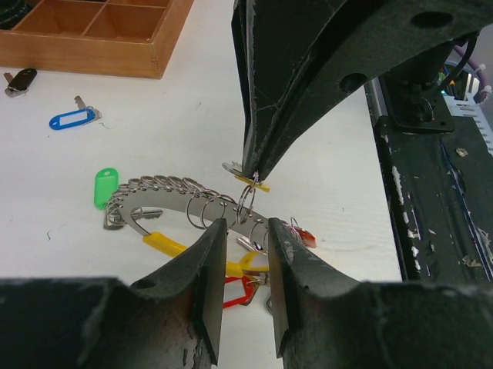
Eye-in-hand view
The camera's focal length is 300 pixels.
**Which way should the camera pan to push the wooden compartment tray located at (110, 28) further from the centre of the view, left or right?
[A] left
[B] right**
B

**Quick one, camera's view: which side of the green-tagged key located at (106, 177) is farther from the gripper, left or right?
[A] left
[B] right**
A

